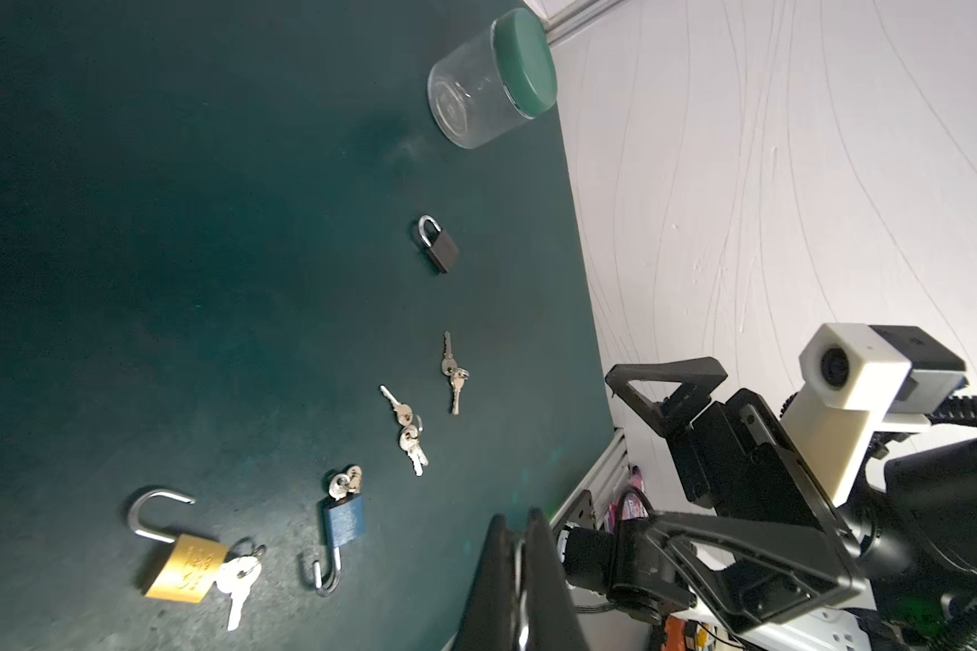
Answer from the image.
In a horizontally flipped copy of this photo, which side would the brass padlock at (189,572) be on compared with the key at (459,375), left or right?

Right

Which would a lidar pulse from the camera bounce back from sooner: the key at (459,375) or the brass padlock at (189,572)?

The brass padlock

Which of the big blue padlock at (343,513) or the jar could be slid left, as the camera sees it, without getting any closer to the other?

The big blue padlock

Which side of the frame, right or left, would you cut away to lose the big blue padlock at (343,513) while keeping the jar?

Left

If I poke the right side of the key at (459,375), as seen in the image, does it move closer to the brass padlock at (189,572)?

Yes

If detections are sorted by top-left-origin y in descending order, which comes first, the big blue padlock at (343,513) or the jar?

The big blue padlock

